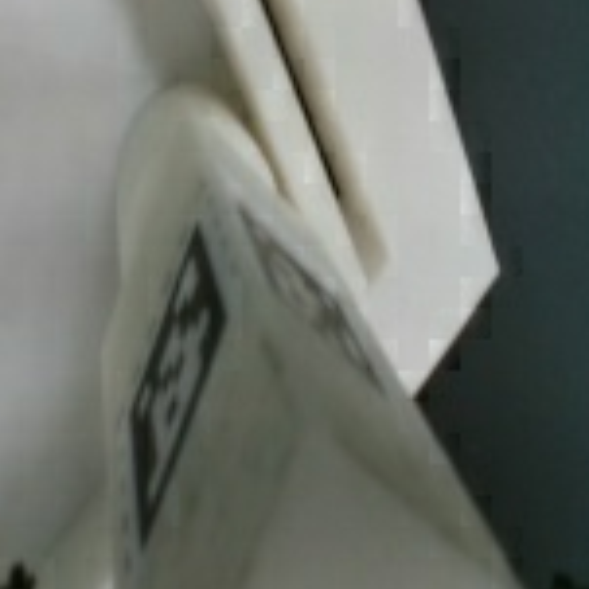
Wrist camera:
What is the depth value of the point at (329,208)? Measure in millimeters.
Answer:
124 millimeters
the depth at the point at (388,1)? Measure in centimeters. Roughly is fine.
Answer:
12 centimeters
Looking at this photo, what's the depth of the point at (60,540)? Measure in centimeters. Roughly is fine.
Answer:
14 centimeters
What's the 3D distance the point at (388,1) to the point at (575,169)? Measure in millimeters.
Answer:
83 millimeters
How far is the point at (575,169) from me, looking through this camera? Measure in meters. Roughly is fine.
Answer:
0.18 meters
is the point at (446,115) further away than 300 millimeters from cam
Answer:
no
